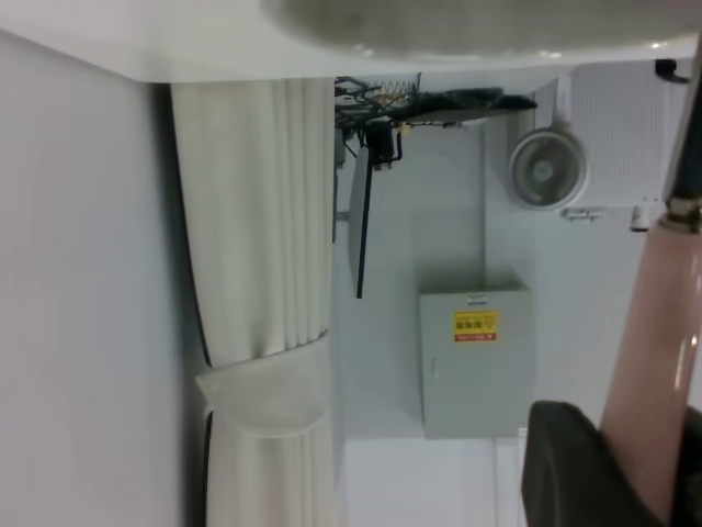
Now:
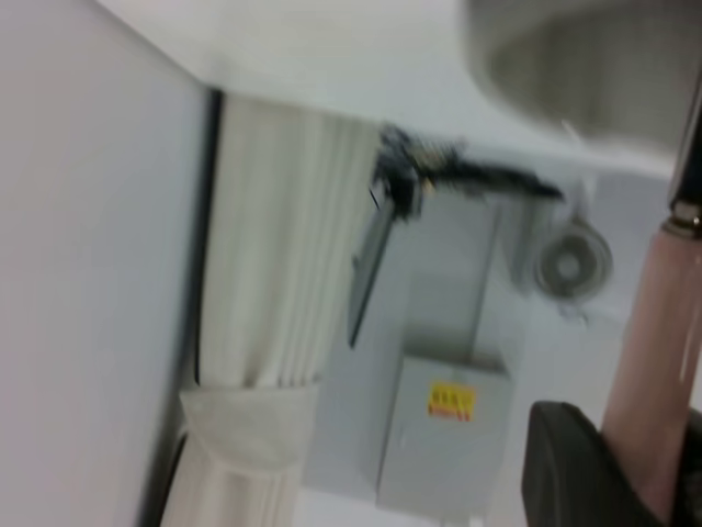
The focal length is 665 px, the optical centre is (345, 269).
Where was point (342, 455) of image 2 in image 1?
[383, 400]
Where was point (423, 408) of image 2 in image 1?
[450, 339]
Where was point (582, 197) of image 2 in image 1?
[557, 98]
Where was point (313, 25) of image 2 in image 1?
[206, 7]
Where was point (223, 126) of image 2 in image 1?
[172, 116]
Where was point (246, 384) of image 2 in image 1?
[256, 355]
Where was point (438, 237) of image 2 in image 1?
[427, 171]
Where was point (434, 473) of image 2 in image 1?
[474, 398]
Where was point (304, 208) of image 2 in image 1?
[269, 176]
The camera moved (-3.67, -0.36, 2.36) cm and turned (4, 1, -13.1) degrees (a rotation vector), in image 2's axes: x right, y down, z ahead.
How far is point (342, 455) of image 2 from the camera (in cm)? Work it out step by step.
Match in image 1: (383, 400)
Lens distortion: small
Without the rotation = (383, 400) rotated by (-4, -1, 13.1) degrees = (335, 453)
Disparity in x = 335 - 342 = -7 px, too small to triangulate
Estimated depth: about 321.9 cm
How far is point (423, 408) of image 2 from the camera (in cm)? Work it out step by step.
Match in image 1: (450, 339)
Lens distortion: small
Without the rotation = (450, 339) rotated by (-4, -1, 13.1) degrees = (415, 407)
Disparity in x = 415 - 423 = -8 px, too small to triangulate
Estimated depth: about 315.0 cm
